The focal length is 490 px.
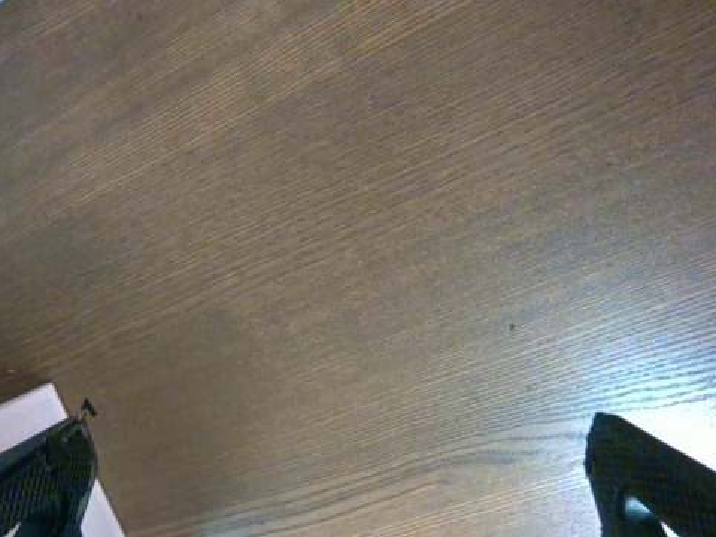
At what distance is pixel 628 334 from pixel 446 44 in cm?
21.1

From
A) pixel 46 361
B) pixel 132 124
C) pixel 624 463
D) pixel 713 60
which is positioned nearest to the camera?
pixel 624 463

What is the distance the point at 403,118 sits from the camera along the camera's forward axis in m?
0.31

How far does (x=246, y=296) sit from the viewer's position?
0.33 metres

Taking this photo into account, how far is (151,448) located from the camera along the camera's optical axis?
351mm

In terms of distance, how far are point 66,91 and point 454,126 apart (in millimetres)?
269

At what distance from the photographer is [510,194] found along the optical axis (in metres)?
0.30

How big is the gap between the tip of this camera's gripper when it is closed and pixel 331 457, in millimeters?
260

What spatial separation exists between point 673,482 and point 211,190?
30.2 cm

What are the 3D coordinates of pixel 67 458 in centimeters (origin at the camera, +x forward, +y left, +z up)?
(8.2, 5.1, -3.4)

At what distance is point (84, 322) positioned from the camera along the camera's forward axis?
345 mm

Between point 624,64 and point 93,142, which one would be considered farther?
point 93,142

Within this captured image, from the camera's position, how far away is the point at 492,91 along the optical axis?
299 millimetres

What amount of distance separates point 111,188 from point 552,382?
1.067 ft

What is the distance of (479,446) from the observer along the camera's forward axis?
0.33m

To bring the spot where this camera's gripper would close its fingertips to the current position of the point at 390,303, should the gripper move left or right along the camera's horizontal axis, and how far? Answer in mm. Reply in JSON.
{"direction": "right", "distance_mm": 27}

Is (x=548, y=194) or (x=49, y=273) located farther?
(x=49, y=273)

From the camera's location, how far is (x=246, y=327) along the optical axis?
13.07 inches

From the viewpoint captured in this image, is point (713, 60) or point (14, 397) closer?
point (713, 60)

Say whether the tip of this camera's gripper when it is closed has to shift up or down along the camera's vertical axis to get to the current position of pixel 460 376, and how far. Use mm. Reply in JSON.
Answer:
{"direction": "down", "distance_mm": 36}

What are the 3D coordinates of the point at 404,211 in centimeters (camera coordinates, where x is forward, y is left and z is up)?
(31.2, -2.9, 3.7)

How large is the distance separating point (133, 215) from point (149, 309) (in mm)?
68

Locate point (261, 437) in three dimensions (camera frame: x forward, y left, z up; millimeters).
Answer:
(340, 69, -120)

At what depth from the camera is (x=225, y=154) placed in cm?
32.1

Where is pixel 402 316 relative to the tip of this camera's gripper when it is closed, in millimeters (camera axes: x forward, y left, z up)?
(225, -34, 3)

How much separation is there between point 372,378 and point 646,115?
231 millimetres

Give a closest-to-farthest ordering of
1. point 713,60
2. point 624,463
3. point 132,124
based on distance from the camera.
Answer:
1. point 624,463
2. point 713,60
3. point 132,124
